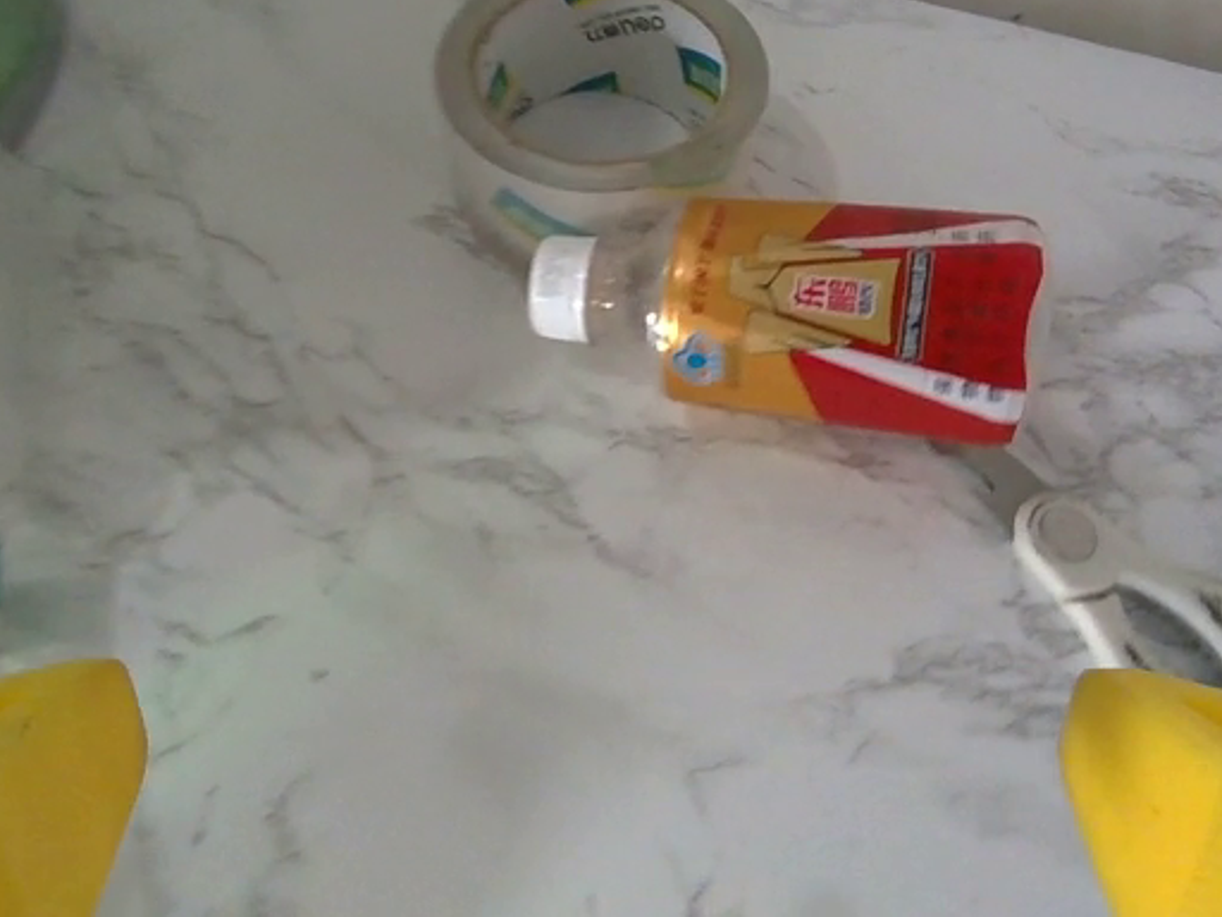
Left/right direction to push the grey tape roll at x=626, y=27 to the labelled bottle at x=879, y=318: right.
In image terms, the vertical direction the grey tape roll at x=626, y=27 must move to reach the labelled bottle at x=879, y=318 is down.
